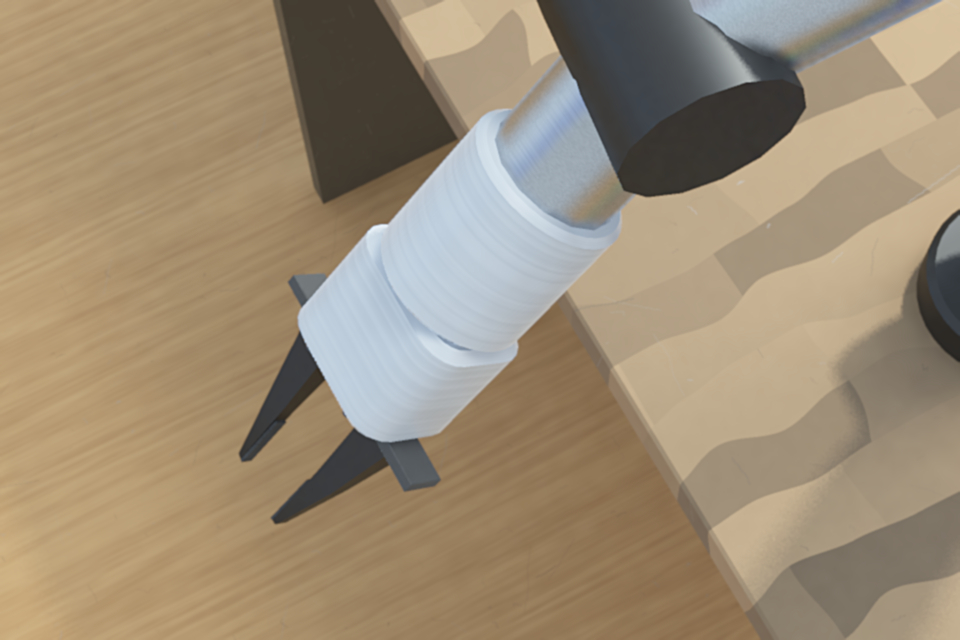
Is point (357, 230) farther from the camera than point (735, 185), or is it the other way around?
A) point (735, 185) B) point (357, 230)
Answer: B) point (357, 230)
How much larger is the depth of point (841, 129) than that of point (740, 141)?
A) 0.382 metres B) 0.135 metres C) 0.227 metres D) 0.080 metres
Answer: A) 0.382 metres
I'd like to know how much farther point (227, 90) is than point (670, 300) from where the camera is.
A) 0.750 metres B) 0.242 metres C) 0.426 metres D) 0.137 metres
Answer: A) 0.750 metres
